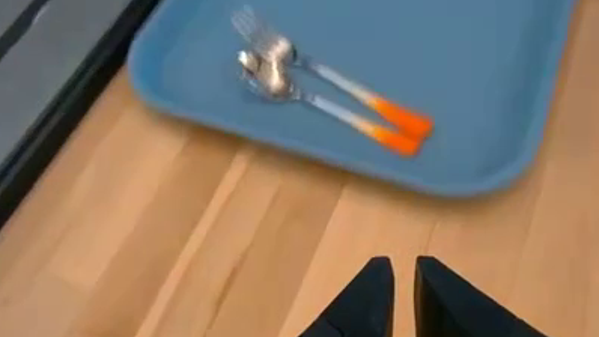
The camera is separated from the point at (241, 273) by 355 millimetres.
From the spoon at (334, 109) to the point at (580, 45) it is 227 millimetres.
From the camera's viewpoint, the farther of the point at (228, 44) and the point at (44, 223) is the point at (228, 44).
In camera coordinates, the spoon at (334, 109) has a depth of 410 millimetres.
Relative to the camera, the point at (324, 233) sits at a depth of 361 millimetres.
Along the camera's viewing axis, the point at (253, 133) is 390 millimetres out.
From the lens, the point at (104, 187) is about 406 millimetres away.
